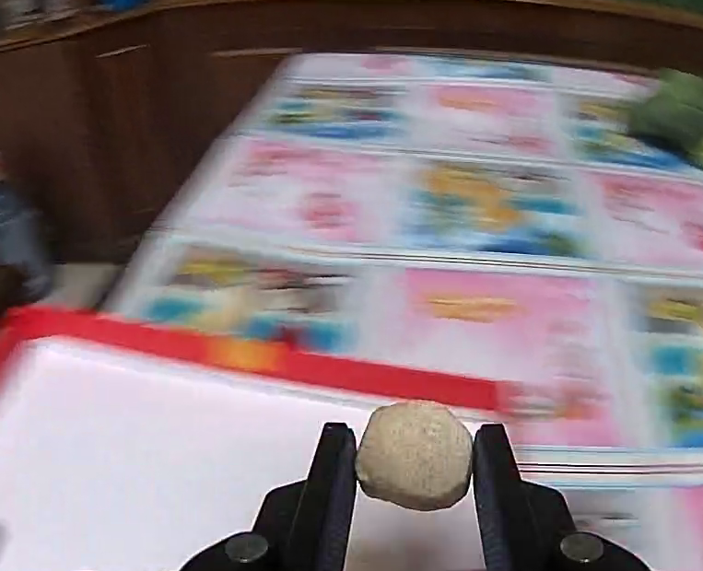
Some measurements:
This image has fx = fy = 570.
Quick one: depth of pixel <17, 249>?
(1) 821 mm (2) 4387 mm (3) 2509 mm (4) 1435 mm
4
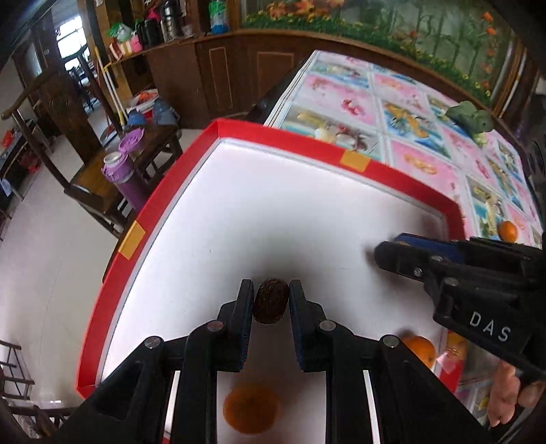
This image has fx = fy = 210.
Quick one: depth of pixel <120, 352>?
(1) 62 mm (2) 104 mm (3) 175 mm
2
